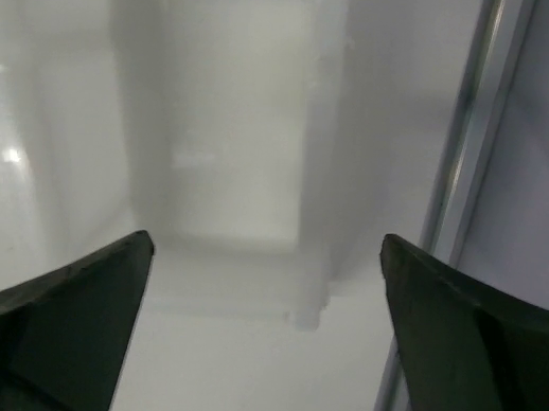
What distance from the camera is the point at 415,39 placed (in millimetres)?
193

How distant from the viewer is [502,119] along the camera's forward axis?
0.755ft

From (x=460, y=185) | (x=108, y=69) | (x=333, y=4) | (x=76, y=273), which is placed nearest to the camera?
(x=76, y=273)

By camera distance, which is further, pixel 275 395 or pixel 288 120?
pixel 275 395

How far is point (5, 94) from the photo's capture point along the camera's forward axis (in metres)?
0.223

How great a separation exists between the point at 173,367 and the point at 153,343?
0.025 metres

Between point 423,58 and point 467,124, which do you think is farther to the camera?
point 467,124

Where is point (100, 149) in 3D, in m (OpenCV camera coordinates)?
(-0.098, -0.031, 0.233)

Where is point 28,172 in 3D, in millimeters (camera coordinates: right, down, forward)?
(-144, -20, 243)

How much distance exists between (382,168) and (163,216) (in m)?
0.129

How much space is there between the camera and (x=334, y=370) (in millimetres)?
292

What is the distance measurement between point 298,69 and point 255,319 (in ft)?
0.531

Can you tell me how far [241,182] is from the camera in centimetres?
23.5

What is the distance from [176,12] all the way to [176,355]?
0.735 feet

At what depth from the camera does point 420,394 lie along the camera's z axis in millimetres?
107

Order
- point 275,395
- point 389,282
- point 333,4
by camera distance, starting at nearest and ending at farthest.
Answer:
point 389,282
point 333,4
point 275,395

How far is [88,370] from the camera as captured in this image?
105mm

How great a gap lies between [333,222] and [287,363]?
4.55 inches

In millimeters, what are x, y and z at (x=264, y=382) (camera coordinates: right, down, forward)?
(-7, 127, 303)

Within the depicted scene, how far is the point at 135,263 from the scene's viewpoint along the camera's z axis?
0.135m

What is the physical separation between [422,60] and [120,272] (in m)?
0.164

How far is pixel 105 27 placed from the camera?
0.203m

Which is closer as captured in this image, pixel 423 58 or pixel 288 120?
pixel 423 58
